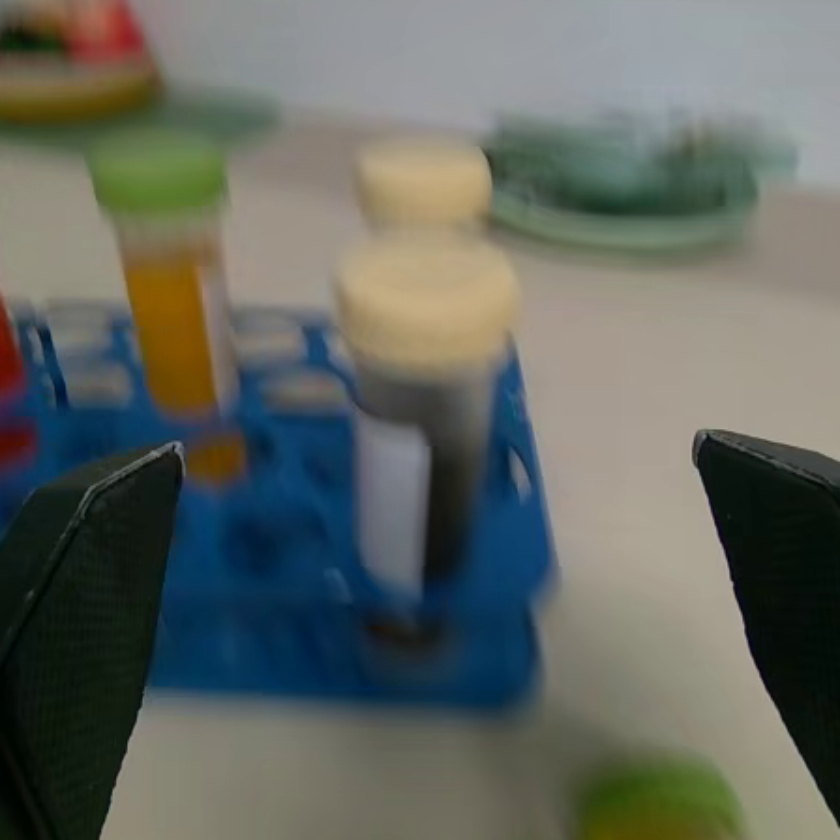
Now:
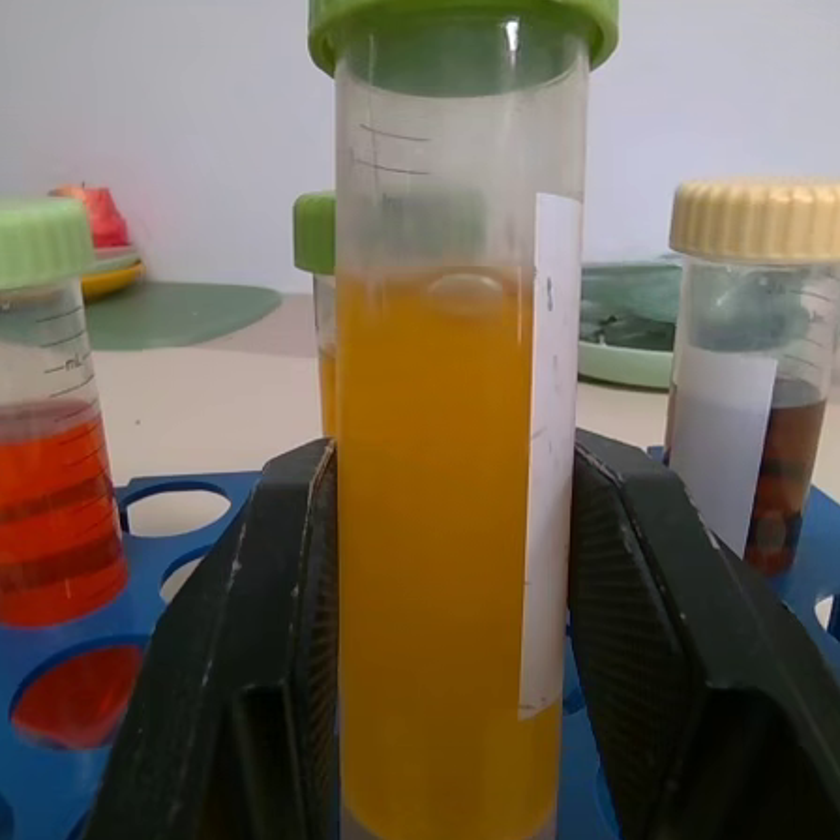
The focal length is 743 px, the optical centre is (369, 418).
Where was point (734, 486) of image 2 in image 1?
hidden
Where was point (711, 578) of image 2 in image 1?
on the gripper
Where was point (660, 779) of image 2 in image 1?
on the gripper
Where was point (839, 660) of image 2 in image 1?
hidden
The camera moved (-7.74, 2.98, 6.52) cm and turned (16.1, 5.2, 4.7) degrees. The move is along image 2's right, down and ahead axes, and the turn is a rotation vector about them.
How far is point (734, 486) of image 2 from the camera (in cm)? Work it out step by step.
In image 1: hidden, so can't triangulate
Depth by eye ≈ 14.4 cm
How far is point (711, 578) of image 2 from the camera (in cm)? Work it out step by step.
In image 1: it moves with the camera, so can't triangulate
Depth by eye ≈ 6.2 cm
